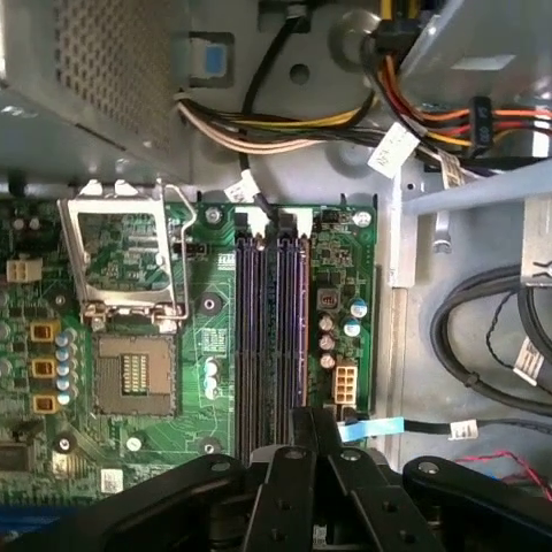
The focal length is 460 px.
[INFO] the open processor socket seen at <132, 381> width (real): 4cm
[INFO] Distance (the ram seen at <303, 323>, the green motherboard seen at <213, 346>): 5cm
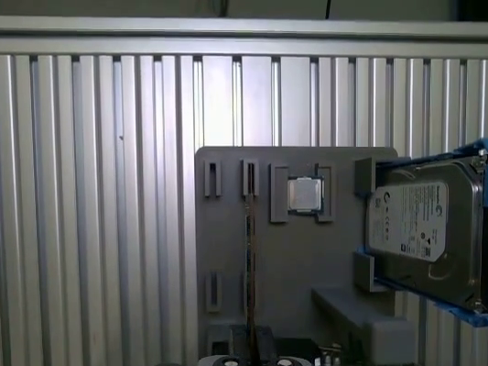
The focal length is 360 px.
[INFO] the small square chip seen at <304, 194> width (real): 3cm
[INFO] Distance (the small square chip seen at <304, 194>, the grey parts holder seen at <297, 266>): 7cm
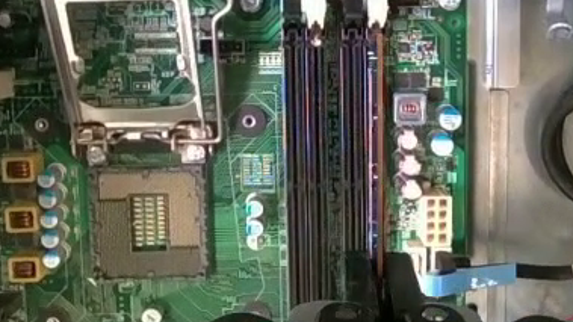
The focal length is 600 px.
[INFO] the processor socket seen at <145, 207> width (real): 4cm
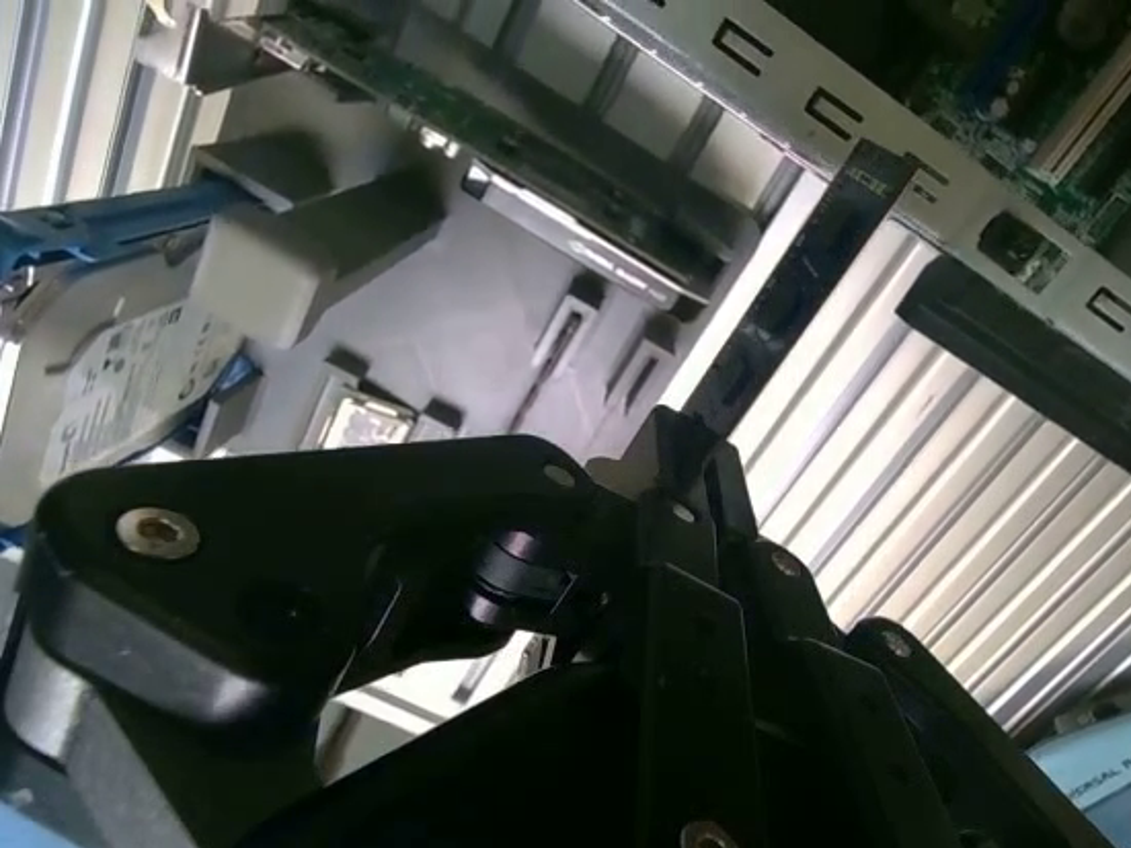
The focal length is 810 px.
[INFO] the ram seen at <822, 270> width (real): 1cm
